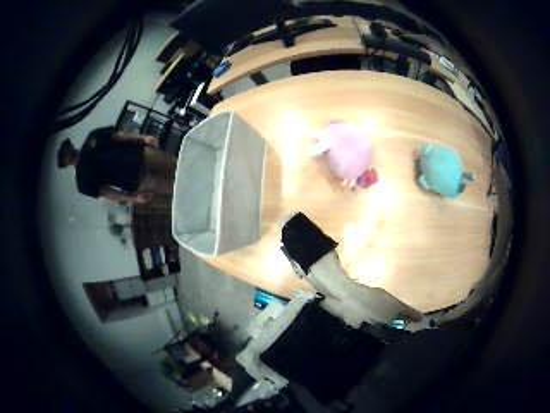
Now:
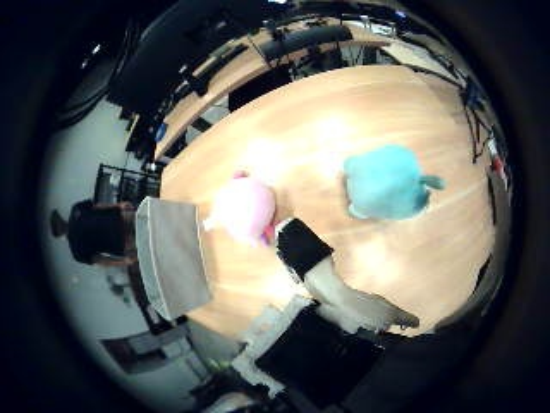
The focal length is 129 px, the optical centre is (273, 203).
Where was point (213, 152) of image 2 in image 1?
[298, 97]
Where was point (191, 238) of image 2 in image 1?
[259, 169]
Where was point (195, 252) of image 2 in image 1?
[258, 185]
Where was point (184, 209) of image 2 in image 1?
[258, 139]
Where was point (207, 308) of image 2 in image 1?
[244, 251]
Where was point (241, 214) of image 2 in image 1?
[360, 149]
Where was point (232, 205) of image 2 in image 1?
[353, 140]
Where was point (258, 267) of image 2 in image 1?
[334, 210]
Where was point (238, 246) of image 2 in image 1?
[316, 187]
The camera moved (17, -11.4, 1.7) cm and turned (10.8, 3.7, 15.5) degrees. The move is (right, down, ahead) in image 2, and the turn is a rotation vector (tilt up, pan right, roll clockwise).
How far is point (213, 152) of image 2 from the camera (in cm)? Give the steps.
Same point in image 1: (298, 97)
Lens distortion: too large to triangulate
Estimated depth ≈ 39.5 cm
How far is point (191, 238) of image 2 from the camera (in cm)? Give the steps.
Same point in image 1: (259, 169)
Lens distortion: too large to triangulate
Estimated depth ≈ 34.6 cm
